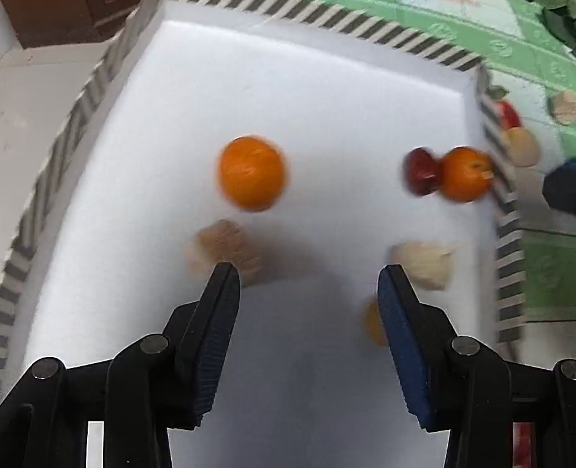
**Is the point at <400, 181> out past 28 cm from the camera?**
no

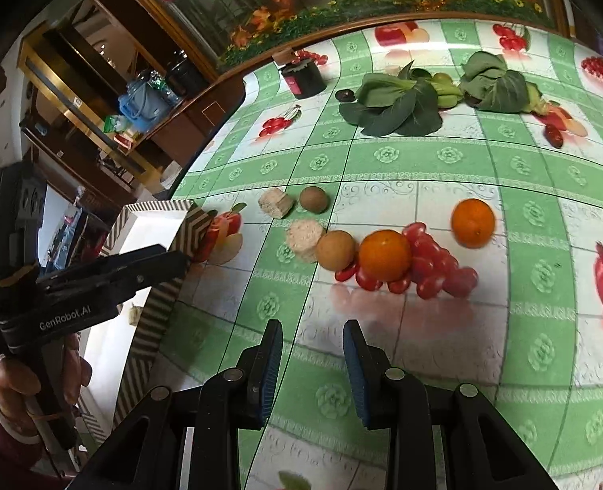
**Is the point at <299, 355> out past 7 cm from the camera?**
yes

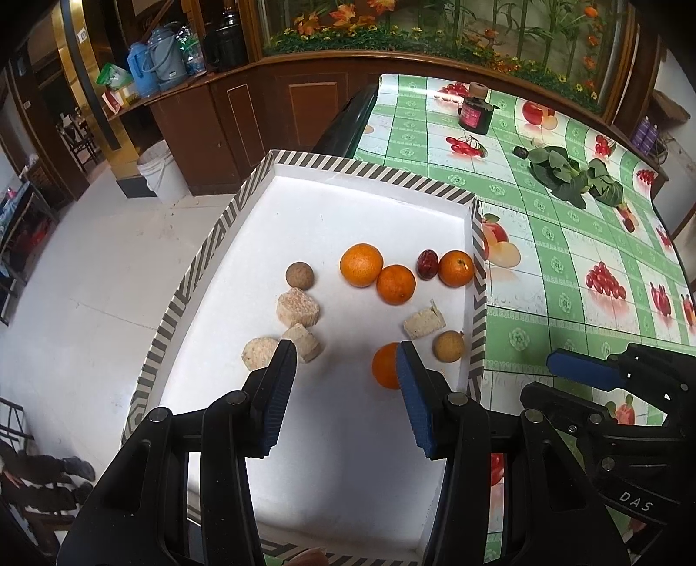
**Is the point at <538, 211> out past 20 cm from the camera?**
yes

